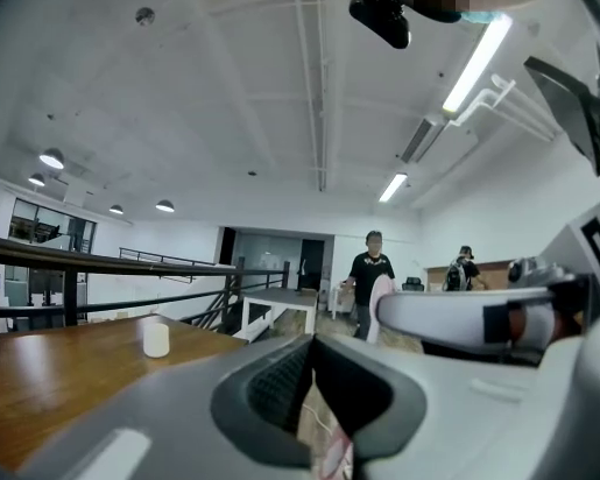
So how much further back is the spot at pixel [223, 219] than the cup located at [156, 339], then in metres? 4.67 metres
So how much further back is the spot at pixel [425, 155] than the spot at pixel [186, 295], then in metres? 0.90 metres
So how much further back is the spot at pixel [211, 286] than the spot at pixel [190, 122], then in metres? 0.91 metres
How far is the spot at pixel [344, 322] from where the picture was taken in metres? 3.54 metres
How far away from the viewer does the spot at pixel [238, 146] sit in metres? 3.47 metres
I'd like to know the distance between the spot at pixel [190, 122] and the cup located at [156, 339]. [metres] 3.81 metres
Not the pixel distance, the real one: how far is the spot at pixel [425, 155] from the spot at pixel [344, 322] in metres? 3.47 metres
